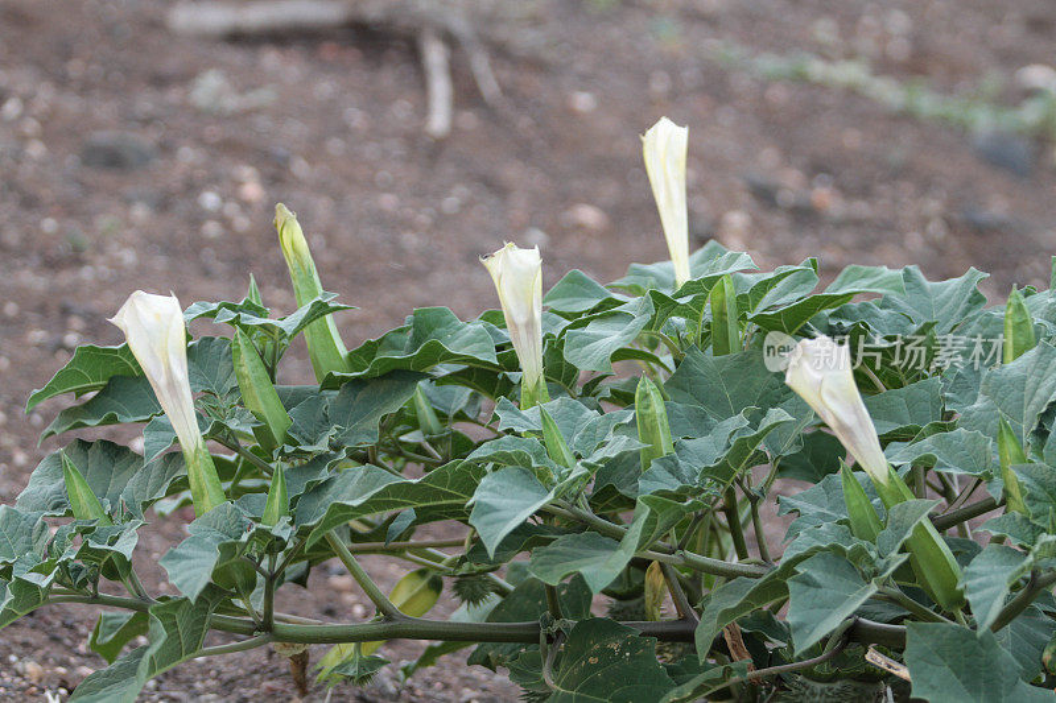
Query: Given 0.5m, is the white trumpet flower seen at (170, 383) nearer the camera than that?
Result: No.
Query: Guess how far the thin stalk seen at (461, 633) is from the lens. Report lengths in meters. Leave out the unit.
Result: 0.80
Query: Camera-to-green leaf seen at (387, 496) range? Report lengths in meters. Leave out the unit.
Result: 0.73
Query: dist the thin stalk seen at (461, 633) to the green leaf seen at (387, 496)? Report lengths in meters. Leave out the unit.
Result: 0.10
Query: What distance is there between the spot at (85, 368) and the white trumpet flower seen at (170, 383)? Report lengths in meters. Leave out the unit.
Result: 0.09
